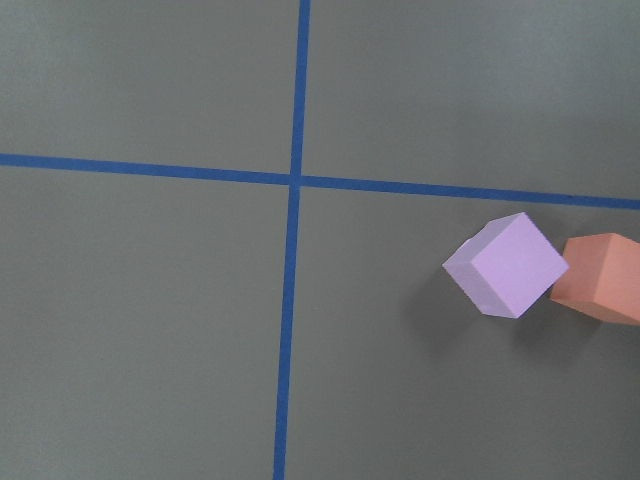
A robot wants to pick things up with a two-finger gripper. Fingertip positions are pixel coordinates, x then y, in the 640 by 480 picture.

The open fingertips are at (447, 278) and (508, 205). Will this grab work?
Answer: Yes

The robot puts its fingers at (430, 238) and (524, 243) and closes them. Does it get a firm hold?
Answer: No

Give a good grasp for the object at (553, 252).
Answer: [[462, 235], [509, 321]]

